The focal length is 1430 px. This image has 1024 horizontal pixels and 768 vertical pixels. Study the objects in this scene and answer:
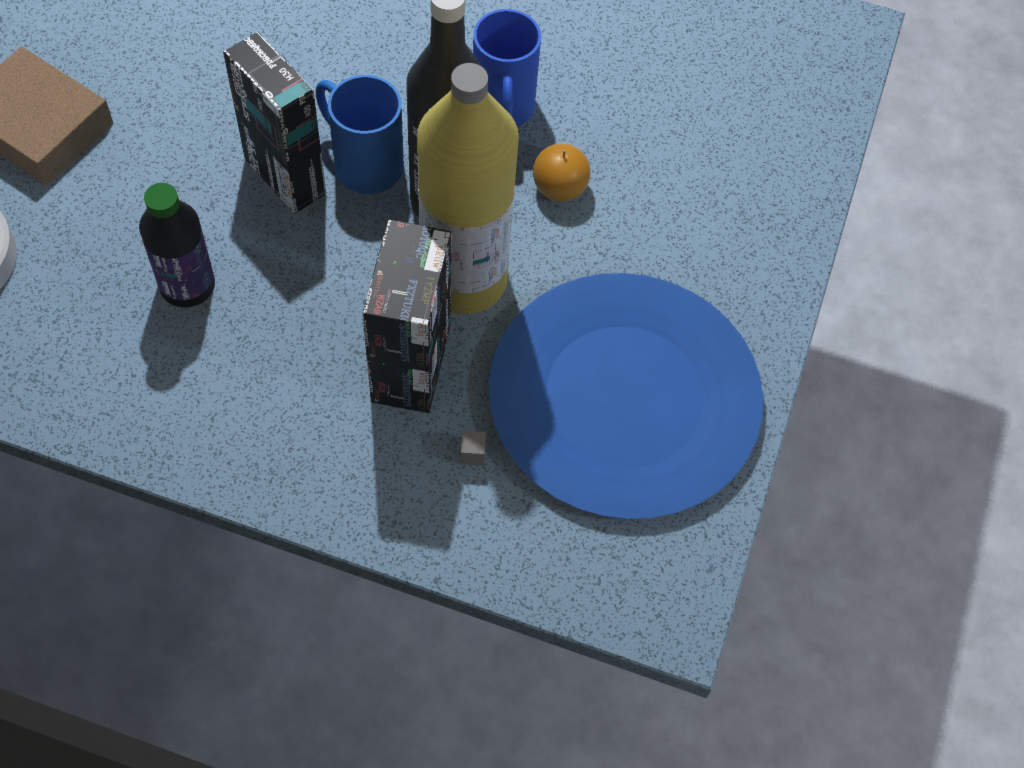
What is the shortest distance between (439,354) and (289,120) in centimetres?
26.1

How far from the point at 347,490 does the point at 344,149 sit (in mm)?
348

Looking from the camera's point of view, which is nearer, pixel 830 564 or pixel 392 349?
pixel 392 349

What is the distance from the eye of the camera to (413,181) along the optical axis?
1436mm

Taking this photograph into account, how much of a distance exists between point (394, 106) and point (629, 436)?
1.348ft

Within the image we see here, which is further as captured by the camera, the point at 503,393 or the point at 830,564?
the point at 830,564

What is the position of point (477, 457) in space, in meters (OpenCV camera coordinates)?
(-0.032, 0.069, 1.339)

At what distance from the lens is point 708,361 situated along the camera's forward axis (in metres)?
1.408

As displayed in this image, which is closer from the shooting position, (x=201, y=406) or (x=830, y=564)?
(x=201, y=406)

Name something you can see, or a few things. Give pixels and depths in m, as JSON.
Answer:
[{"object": "mug", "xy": [510, 74], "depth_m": 1.453}]

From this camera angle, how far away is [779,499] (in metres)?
2.025

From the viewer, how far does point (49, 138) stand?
1.458m

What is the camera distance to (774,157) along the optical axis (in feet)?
5.040

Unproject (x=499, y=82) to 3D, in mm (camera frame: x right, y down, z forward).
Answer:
(-13, -309, 1470)

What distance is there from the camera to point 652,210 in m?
1.498

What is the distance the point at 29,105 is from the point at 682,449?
75.4cm

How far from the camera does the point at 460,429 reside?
1372 millimetres

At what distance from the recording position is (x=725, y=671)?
6.256ft
